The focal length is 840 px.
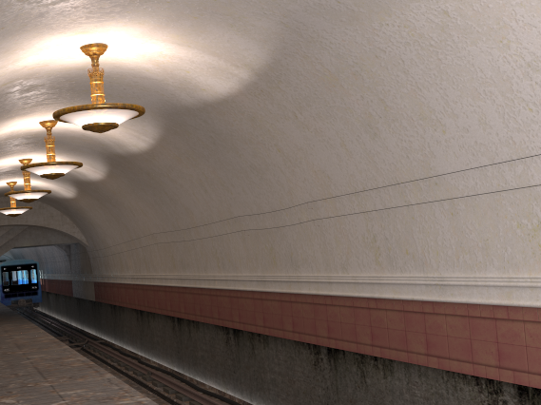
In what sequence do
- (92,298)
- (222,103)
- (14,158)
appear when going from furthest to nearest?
(92,298) > (14,158) > (222,103)

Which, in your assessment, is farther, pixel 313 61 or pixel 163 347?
pixel 163 347

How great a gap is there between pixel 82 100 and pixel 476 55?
7120 mm

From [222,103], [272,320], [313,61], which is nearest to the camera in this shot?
[313,61]

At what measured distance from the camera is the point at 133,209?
19.4m

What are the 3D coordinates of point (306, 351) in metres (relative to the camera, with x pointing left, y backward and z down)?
(-0.51, -11.84, 2.09)

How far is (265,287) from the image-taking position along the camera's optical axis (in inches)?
507

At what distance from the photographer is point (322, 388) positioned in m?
11.4

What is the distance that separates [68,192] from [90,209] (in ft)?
2.75

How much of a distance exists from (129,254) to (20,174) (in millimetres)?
3517

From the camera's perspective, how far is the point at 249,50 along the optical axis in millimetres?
8711

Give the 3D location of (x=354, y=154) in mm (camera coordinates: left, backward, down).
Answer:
(-893, -9106, -513)

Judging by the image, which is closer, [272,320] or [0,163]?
[272,320]

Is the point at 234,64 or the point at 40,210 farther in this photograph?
the point at 40,210

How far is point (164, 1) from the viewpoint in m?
7.83

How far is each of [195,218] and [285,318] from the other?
391 centimetres

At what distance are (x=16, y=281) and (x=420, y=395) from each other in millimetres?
38828

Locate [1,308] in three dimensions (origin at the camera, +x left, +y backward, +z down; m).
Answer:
(11.49, -35.44, 4.52)

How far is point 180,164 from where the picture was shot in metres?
14.2

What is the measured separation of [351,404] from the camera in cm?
1060

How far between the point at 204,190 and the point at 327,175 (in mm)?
4575

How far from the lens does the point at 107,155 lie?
53.7 feet

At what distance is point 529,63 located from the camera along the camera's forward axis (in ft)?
20.2
